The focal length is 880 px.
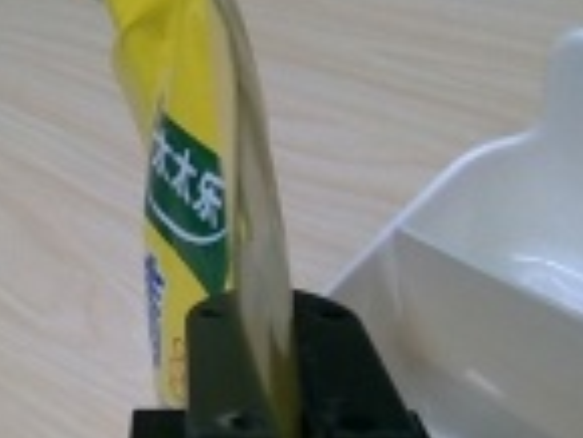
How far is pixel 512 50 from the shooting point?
39.7 centimetres

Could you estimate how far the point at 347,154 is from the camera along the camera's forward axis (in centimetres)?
37.5

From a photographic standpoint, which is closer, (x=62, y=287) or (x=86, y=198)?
(x=62, y=287)

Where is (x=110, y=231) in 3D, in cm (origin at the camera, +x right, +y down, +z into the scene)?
(-7.9, 0.5, 37.4)

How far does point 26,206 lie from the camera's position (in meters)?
0.40

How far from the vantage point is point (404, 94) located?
0.39 metres

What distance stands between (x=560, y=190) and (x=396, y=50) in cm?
15.1

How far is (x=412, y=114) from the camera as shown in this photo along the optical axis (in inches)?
15.09

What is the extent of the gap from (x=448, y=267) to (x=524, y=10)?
197 millimetres

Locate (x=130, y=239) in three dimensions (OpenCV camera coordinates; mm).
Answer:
(-69, 9, 367)

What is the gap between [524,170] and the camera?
0.941 ft

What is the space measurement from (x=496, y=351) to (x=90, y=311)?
0.529ft

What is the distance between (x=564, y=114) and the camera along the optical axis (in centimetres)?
26.8

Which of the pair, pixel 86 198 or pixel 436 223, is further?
pixel 86 198

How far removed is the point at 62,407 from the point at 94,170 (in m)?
0.13

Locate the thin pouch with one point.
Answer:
(190, 114)

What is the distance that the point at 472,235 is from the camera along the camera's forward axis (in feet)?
0.96
